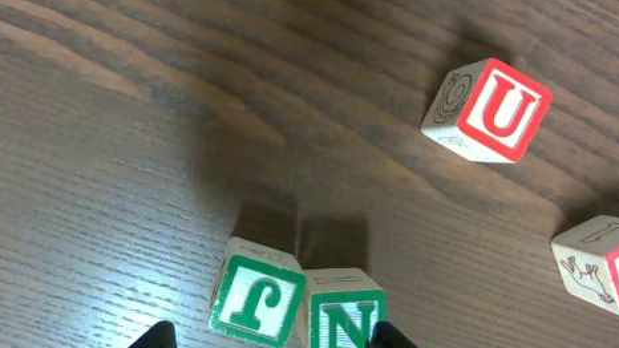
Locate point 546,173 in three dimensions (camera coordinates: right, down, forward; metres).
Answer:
(0.109, 0.000, 0.209)

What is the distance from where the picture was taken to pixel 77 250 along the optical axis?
169 mm

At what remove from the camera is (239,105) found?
17.9 cm

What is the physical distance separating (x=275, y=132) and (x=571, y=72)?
13.8cm

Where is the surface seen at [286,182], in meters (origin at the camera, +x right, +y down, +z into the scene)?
(-0.010, 0.004, 0.185)

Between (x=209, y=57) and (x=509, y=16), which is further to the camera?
(x=509, y=16)

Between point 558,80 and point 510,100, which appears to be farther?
point 558,80

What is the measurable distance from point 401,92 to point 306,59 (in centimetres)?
4.4

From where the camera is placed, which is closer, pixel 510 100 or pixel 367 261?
pixel 510 100

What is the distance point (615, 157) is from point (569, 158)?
24mm

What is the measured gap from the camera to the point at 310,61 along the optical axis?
18.5cm

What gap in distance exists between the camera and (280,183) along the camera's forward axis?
18.5cm

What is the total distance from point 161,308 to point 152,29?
116 mm

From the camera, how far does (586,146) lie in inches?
8.37

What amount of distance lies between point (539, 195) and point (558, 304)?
54 millimetres

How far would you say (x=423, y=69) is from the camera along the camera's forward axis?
195 millimetres

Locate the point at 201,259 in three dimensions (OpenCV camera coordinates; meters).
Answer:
(-0.046, 0.037, 0.179)

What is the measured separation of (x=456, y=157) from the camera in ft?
0.656

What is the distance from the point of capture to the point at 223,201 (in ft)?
0.591

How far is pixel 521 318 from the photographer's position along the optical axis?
0.693ft

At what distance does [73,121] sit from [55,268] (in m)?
0.061
